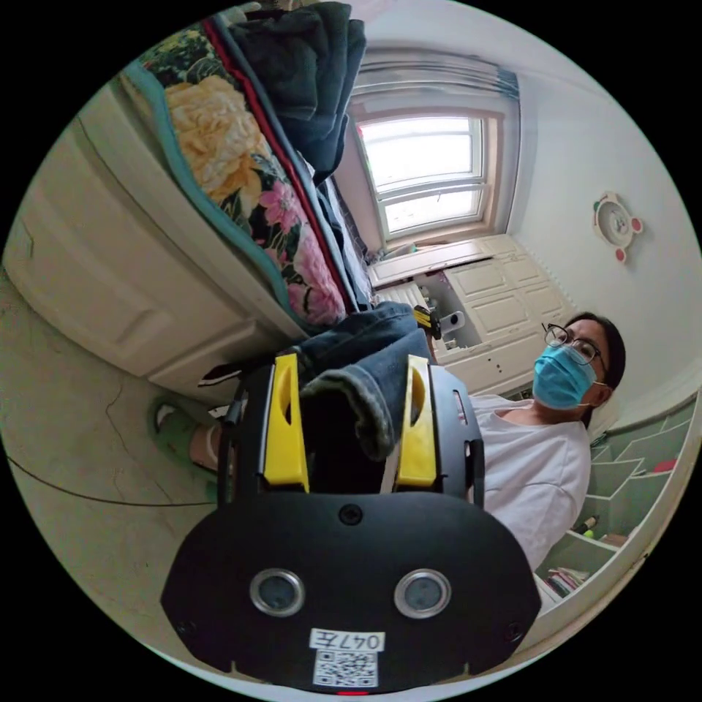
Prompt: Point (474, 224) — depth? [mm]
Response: approximately 2736 mm

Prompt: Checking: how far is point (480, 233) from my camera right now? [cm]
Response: approximately 276.9 cm

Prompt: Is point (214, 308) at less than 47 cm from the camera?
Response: yes

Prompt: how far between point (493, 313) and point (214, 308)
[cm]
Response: approximately 273.7 cm

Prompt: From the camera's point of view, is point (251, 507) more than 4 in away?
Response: no

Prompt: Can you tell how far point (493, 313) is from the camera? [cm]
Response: approximately 214.9 cm

